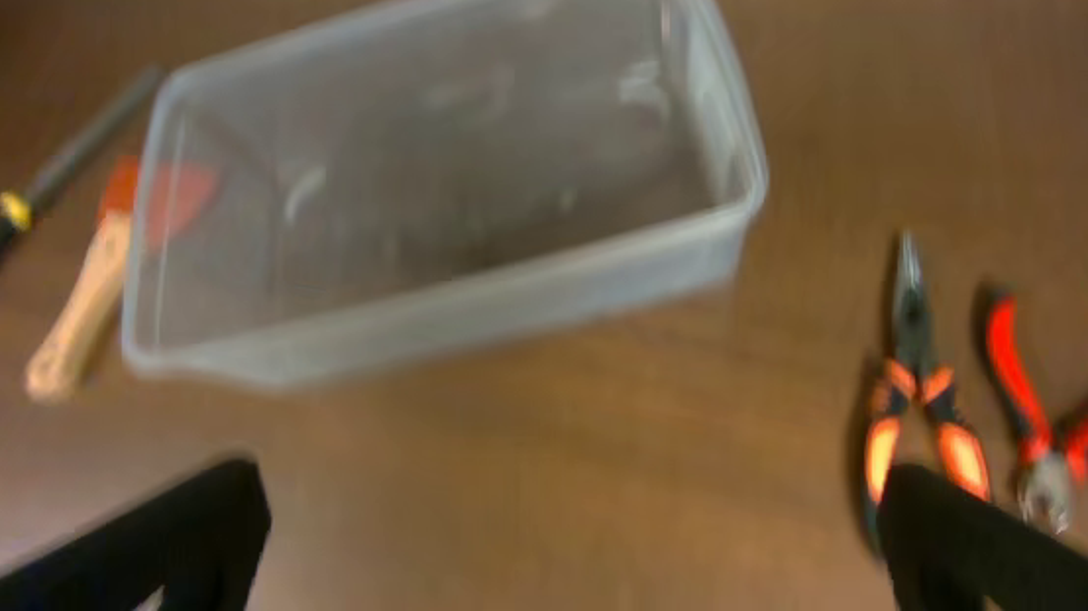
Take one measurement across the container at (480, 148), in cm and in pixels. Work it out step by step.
Actual size ≈ 32.1 cm
Edges: (129, 269), (742, 85)
Size in pixels = √((742 - 129)² + (269 - 85)²) = 640 px
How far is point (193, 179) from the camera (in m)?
0.38
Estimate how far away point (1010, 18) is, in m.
0.39
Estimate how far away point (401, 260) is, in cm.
41.0
